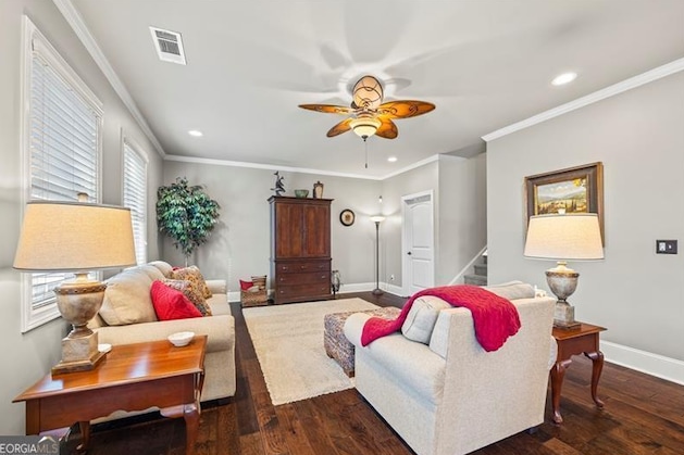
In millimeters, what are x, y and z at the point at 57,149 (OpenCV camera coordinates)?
(-1757, -483, 1800)

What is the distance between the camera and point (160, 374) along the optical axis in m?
1.33

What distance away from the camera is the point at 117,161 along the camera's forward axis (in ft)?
9.19

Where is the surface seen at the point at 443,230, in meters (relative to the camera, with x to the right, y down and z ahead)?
(1.78, 0.06, 5.22)

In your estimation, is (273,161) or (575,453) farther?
(273,161)

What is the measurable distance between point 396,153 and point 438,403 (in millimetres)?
4213

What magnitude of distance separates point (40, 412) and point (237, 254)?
14.5ft

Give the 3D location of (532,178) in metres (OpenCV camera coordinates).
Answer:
(2.31, -0.60, 3.60)

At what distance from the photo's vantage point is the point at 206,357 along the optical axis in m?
2.07

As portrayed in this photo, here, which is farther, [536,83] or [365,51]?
[536,83]

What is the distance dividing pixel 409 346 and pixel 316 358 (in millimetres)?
1589

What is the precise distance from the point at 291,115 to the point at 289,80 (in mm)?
773

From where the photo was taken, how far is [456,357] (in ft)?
4.82

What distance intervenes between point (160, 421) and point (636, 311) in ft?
13.4

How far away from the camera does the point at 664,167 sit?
260 centimetres

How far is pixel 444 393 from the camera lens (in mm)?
1460

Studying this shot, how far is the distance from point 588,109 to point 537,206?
1.11m

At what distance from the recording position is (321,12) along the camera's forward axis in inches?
74.0

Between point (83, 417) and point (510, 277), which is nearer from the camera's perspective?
point (83, 417)

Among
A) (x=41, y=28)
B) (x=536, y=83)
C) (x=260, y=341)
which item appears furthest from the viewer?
(x=260, y=341)

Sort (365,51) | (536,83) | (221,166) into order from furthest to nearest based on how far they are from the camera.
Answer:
1. (221,166)
2. (536,83)
3. (365,51)

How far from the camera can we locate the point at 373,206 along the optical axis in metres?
6.91

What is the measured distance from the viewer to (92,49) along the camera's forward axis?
2.18 meters
